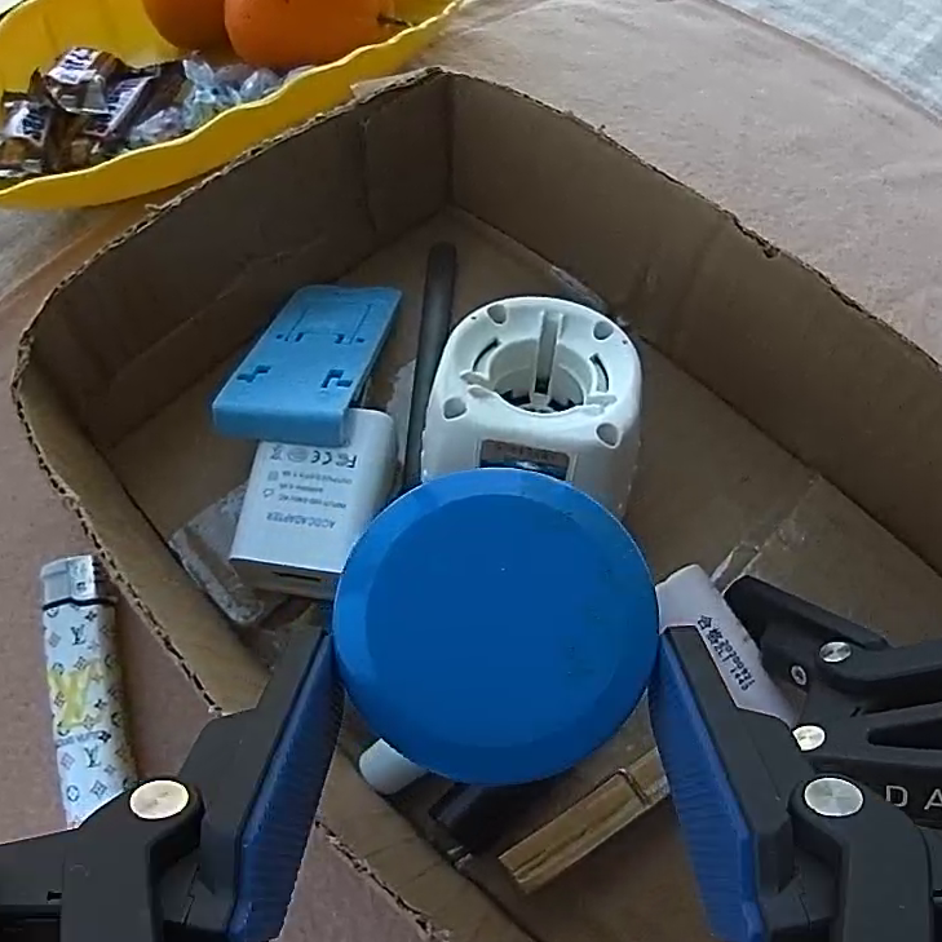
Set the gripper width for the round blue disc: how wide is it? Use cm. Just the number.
4.6
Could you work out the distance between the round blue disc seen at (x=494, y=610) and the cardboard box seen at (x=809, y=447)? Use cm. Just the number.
15.1
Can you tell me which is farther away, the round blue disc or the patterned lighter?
patterned lighter
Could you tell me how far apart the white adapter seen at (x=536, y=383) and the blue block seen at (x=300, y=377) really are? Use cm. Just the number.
6.3
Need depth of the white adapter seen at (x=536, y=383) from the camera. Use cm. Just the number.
20.5
